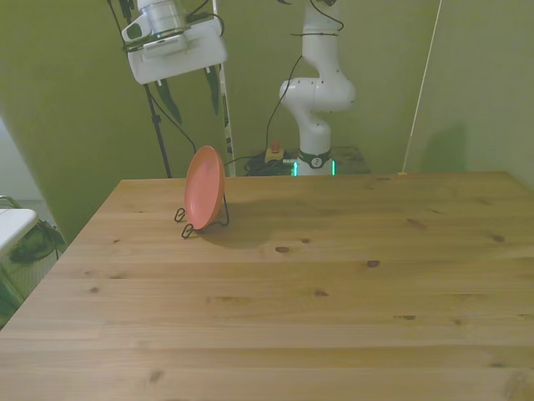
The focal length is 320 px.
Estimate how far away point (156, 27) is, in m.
0.606
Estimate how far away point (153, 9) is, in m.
0.591
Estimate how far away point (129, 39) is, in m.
0.628
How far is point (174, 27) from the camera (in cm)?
61.0
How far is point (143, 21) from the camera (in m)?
0.606
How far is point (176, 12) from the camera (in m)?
0.605
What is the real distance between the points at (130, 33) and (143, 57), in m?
0.047
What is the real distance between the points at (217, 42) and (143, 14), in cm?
14.1
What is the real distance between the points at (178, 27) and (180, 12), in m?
0.026
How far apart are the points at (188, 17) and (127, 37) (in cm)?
12.4
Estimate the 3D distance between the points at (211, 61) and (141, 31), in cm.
14.0
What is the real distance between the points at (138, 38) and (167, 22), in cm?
7.3
